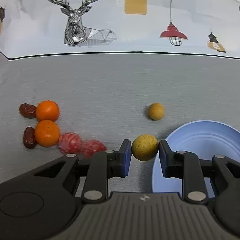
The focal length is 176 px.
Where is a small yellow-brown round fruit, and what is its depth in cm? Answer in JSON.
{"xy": [144, 147], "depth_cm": 14.2}
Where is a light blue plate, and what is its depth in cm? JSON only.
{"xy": [208, 142], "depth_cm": 27.3}
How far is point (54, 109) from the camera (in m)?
0.232
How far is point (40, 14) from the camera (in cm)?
35.3
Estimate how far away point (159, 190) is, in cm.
21.0
